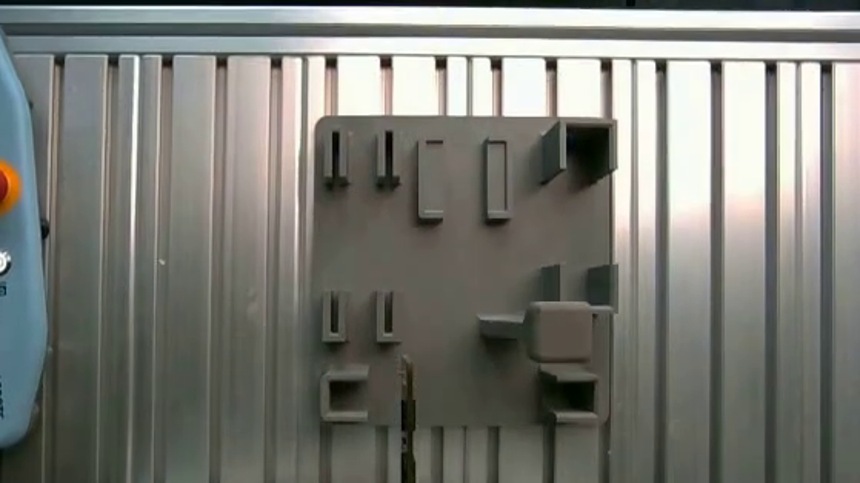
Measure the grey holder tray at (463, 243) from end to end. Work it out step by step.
Physical size ≈ 21.6 cm
Edge pixels: (463, 117), (463, 425)
Size in the image = 425 − 117 = 308 px
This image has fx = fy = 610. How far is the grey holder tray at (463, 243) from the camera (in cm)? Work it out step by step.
Distance = focal length × physical size ÷ size in the image = 610 × 21.6 ÷ 308 = 42.8 cm
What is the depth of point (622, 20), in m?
0.435
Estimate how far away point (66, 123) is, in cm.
43.7
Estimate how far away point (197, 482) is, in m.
0.433
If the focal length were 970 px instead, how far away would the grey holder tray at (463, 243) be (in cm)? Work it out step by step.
Distance = focal length × physical size ÷ size in the image = 970 × 21.6 ÷ 308 = 68.0 cm
